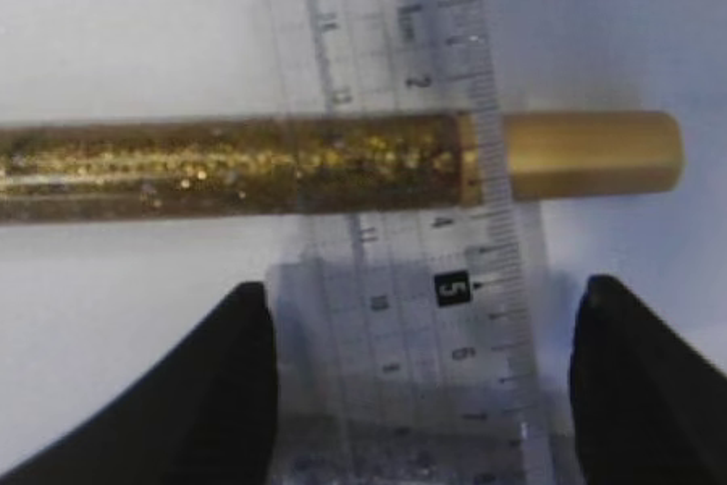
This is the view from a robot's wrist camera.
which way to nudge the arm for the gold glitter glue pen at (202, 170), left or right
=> Confirmed: left.
